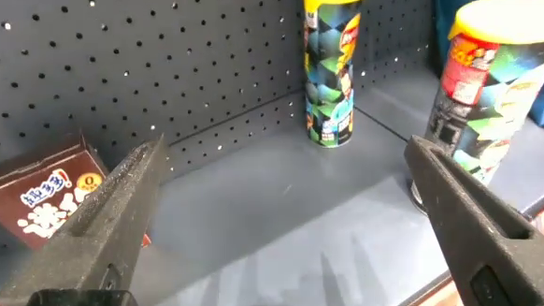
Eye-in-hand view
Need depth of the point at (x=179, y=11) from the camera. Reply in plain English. I'd say 328 mm.
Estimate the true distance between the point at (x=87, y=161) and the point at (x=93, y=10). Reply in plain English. Somewhere around 143 mm.
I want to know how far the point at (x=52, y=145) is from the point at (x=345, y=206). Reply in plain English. About 309 mm.
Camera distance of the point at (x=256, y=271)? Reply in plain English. I'd say 315 mm.
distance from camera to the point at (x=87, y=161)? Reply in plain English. Roughly 264 mm.
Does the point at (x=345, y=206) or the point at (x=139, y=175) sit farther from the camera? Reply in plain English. The point at (x=345, y=206) is more distant.
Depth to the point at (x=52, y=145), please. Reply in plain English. The depth is 273 mm.
